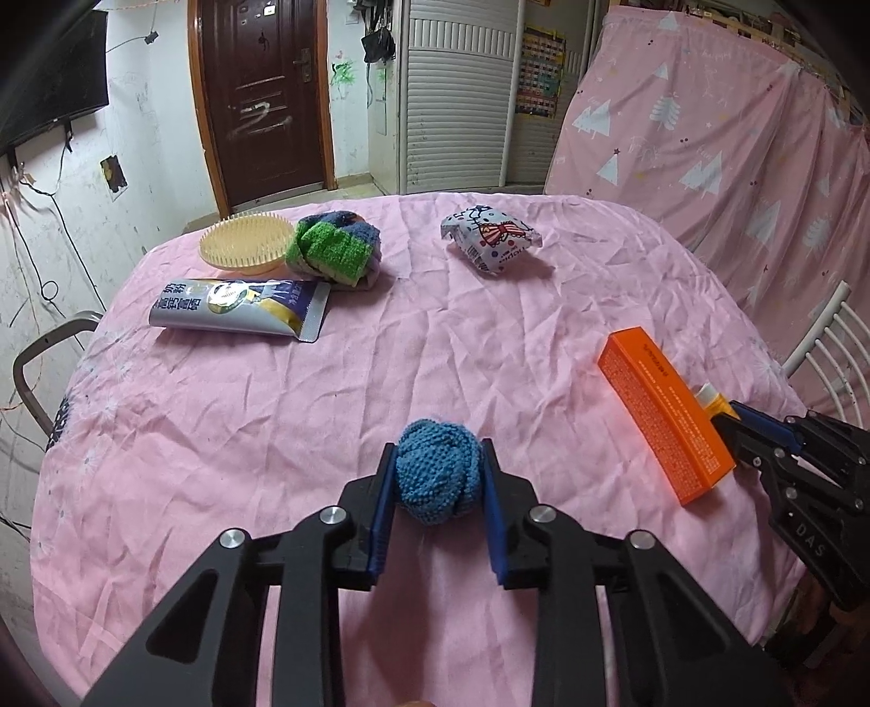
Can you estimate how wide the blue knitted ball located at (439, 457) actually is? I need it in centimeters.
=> 2.7 cm
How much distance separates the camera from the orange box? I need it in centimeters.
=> 11.0 cm
